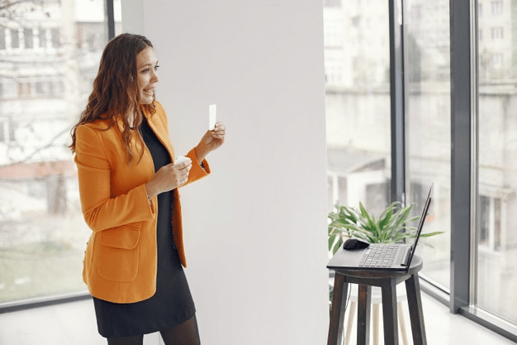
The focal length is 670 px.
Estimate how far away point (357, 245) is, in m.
2.529
